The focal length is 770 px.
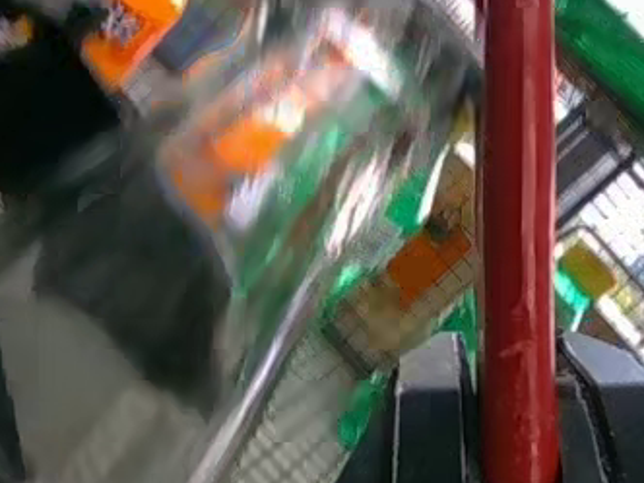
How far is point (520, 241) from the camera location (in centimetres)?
6.3

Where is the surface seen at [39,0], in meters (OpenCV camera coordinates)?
(-0.052, -0.044, 0.153)

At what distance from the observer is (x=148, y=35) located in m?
0.433

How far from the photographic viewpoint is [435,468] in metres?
0.066

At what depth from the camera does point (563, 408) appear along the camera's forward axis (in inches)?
2.81

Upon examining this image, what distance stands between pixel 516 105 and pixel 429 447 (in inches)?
1.24

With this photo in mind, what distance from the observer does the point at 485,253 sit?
0.212 ft

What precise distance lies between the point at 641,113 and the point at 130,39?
289 mm

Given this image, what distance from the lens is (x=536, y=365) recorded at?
6.2 cm

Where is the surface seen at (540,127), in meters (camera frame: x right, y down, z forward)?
(0.019, -0.010, 0.064)

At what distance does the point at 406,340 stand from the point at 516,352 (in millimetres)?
413

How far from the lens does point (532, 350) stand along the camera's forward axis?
0.062 meters

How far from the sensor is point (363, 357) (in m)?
0.470

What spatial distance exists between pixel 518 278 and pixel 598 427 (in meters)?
0.019

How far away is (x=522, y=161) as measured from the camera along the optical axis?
0.063m

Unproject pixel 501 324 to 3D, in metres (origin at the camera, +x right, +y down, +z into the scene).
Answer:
(0.015, 0.007, 0.063)

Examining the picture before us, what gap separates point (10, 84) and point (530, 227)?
0.468 ft

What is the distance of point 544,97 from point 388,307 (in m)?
0.426
